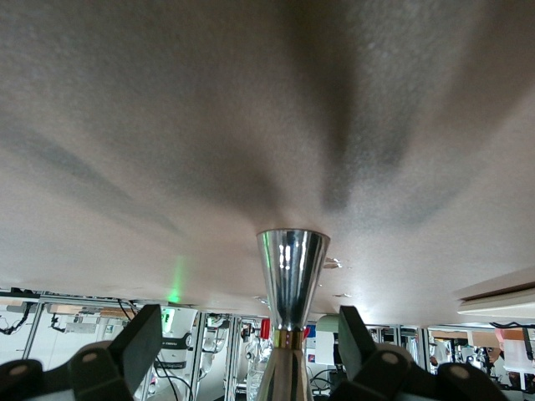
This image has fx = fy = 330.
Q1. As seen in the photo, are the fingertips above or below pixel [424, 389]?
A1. above

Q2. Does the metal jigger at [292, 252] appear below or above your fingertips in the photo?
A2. above

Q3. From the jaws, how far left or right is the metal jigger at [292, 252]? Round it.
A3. 2 centimeters right

